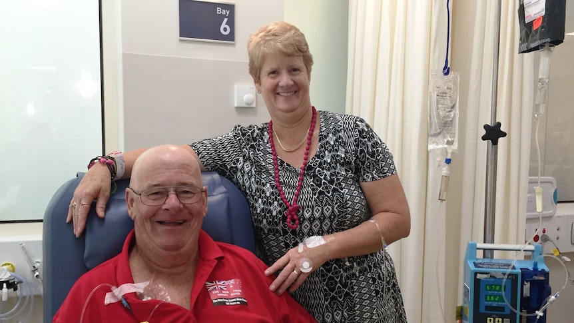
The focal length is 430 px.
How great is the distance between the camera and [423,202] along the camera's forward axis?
1.96 m

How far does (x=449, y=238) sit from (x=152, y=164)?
1433mm

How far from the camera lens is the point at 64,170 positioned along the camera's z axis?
2.09m

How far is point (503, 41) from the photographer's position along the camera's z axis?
175cm

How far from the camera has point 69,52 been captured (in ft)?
6.79

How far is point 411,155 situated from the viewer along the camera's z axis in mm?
1988

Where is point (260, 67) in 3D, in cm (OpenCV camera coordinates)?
(-9, -32, 147)

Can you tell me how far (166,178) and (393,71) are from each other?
51.5 inches

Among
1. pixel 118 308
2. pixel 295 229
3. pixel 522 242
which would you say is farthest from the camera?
pixel 522 242

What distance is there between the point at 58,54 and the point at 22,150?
1.61 feet

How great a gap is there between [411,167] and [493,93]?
0.71 m

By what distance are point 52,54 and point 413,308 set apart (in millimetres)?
2085

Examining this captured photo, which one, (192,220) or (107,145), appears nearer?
(192,220)

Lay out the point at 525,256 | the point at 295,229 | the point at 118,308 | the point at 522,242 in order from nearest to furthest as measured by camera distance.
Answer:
the point at 118,308, the point at 295,229, the point at 522,242, the point at 525,256

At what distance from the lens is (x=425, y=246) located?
6.50 ft

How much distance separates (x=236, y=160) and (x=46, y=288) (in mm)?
713

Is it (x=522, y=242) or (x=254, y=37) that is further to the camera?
(x=522, y=242)

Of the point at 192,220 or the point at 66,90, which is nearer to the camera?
the point at 192,220

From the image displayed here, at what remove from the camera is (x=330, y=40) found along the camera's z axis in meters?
2.65

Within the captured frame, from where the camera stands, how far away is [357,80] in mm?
2338

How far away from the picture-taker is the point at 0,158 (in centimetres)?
199

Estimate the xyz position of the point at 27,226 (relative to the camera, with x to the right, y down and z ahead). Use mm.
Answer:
(-1236, 308, 2037)

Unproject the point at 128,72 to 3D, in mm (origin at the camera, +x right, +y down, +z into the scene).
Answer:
(-687, -383, 1850)
